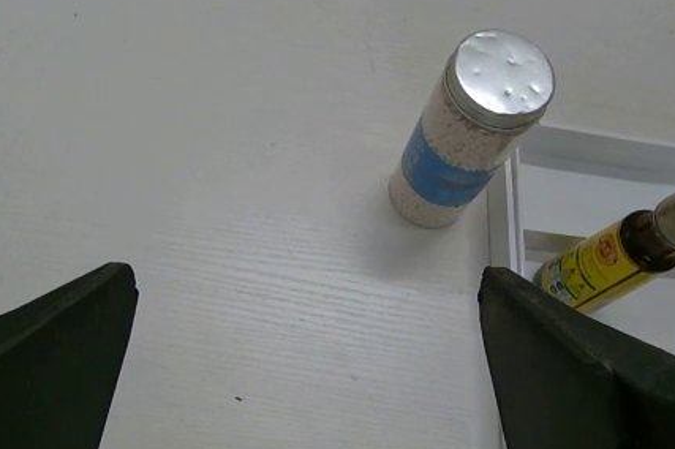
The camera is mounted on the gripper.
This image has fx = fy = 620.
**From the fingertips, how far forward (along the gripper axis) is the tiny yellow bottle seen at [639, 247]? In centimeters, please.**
Approximately 11 centimeters.

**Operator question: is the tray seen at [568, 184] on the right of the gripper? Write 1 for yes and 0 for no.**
1

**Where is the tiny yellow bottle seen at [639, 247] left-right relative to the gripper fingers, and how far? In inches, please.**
My estimate is 7 inches right.

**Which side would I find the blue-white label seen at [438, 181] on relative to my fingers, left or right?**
Right.

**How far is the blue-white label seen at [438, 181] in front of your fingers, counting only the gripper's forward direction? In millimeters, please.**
179 millimeters.

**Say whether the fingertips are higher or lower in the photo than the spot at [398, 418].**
In the photo, the fingertips appear higher than the spot at [398, 418].

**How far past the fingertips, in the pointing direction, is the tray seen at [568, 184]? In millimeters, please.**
234 millimeters from the fingertips.

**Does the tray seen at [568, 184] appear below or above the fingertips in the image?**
The tray seen at [568, 184] appears above the fingertips in the image.

